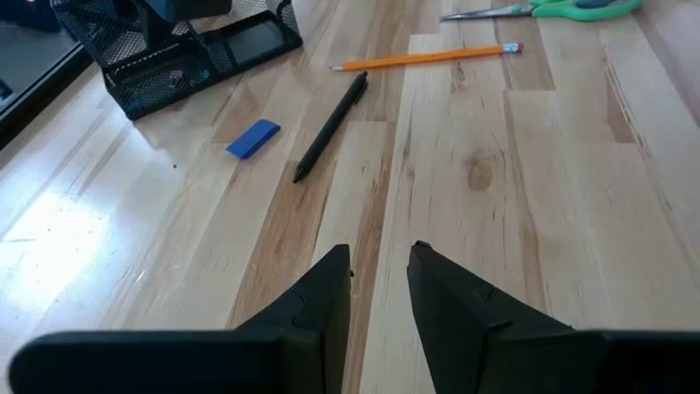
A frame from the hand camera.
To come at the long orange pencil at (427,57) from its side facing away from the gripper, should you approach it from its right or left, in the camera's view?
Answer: right
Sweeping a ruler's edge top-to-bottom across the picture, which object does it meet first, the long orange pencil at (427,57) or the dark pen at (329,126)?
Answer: the long orange pencil
